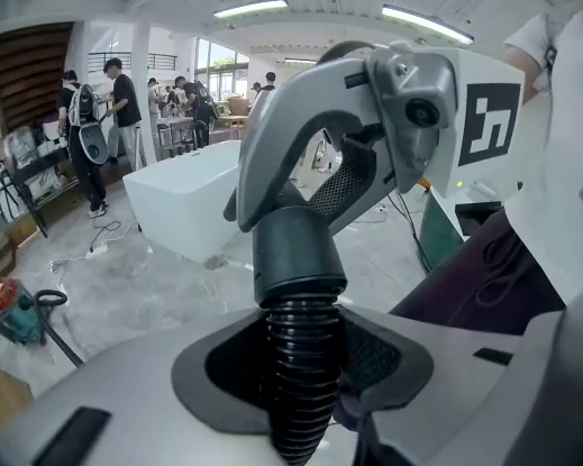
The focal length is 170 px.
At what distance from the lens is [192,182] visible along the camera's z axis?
950 mm

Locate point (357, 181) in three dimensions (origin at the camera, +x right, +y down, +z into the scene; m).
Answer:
(0.044, -0.034, 0.105)

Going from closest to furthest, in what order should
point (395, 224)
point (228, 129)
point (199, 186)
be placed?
point (199, 186) → point (395, 224) → point (228, 129)

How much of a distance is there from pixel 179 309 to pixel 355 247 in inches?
57.20

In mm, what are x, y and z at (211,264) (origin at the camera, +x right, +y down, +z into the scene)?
(-593, 237, 1204)

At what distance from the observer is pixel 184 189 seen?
87.5 cm

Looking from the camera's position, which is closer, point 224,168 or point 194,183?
point 194,183

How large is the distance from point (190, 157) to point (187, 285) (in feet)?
3.61

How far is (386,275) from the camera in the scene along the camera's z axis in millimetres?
1270

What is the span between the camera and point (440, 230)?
3.358 feet

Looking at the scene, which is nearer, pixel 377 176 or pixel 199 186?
pixel 377 176

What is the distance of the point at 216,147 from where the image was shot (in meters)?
1.67

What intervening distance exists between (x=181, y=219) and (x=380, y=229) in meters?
1.86

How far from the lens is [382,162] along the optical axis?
0.09 metres

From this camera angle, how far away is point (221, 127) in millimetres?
4521

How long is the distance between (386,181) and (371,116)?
46 millimetres

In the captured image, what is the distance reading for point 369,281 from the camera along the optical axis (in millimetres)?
1219

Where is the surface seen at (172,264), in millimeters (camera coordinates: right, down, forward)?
(-898, 244, 1142)

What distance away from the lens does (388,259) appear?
55.68 inches

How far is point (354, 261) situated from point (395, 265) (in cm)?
40.8

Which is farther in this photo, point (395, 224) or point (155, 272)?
point (395, 224)

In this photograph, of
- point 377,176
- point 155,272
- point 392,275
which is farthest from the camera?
point 392,275

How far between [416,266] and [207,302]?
1.74 metres
